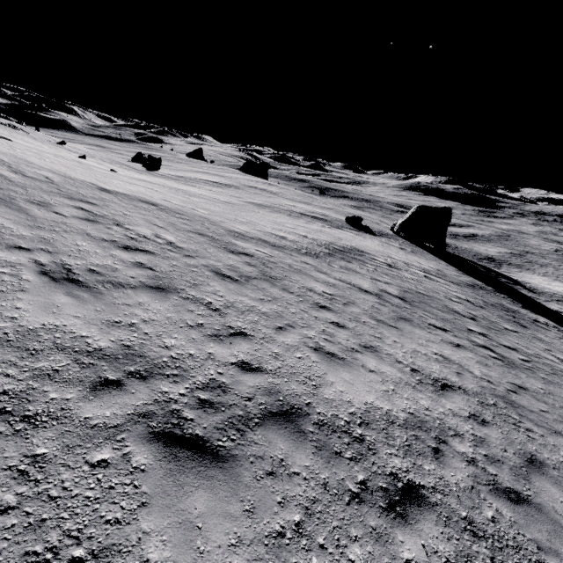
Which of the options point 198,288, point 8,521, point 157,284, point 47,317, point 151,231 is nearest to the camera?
point 8,521

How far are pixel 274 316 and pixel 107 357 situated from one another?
430 cm

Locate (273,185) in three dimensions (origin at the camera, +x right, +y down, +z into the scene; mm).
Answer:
(-2156, -24851, 72625)

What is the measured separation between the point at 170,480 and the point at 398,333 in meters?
8.62

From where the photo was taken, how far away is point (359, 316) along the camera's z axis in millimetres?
10109

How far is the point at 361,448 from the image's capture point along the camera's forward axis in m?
4.86

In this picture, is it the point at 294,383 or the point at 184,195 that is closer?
the point at 294,383

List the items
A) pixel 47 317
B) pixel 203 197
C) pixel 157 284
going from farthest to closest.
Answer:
1. pixel 203 197
2. pixel 157 284
3. pixel 47 317

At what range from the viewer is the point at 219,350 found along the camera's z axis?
18.6ft

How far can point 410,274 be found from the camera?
2055 cm

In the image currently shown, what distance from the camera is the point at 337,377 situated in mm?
6344

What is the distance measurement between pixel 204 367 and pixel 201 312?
1776 mm

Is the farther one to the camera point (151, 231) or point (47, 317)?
point (151, 231)

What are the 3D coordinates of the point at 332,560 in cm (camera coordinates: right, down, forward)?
(60, 324, 327)

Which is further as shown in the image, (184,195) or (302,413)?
(184,195)

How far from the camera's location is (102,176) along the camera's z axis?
16.9 metres

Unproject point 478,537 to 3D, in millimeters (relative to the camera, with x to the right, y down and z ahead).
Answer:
(2954, 3836, 4211)

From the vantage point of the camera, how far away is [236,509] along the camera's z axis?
10.9 feet

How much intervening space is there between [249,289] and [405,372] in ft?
16.6

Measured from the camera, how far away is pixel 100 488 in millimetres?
2955

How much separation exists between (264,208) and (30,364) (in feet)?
98.9

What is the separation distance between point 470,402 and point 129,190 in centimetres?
1776

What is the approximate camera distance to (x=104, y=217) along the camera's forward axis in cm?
947
